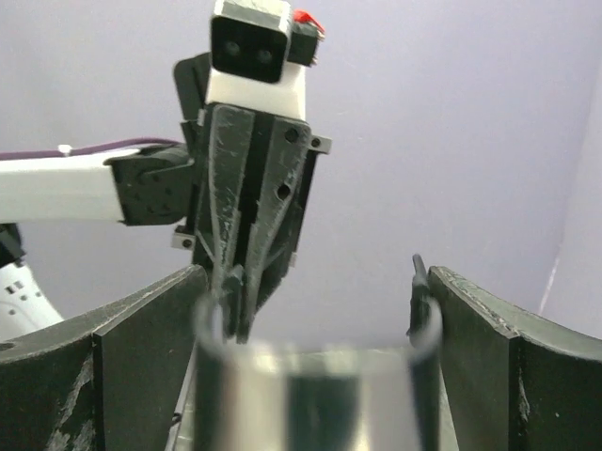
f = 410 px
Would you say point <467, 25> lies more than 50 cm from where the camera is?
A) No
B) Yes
B
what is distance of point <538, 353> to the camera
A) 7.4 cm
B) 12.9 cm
A
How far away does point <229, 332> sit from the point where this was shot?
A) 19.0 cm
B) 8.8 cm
A
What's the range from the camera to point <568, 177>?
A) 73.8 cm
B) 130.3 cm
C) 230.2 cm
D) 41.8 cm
A
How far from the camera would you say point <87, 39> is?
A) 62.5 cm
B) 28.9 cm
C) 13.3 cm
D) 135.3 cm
A
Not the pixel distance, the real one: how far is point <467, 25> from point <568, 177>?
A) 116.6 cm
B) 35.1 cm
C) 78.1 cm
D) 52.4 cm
B
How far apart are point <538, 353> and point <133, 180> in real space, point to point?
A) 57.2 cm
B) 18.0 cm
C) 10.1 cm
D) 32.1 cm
D
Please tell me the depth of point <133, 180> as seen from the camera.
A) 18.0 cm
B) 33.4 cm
B
